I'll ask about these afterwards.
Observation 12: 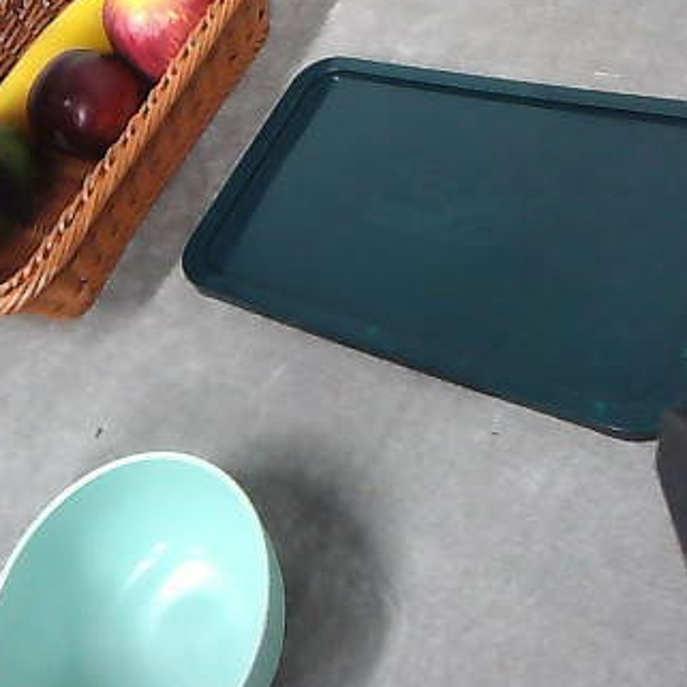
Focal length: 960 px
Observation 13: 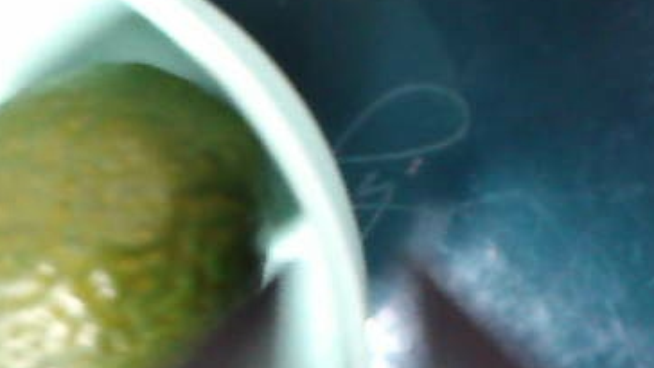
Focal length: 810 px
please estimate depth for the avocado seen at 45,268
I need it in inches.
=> 3.7 in.
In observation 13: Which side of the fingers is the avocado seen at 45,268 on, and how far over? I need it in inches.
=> Left: 1.4 in.
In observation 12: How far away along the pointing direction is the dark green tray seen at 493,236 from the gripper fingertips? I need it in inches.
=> 12.2 in.
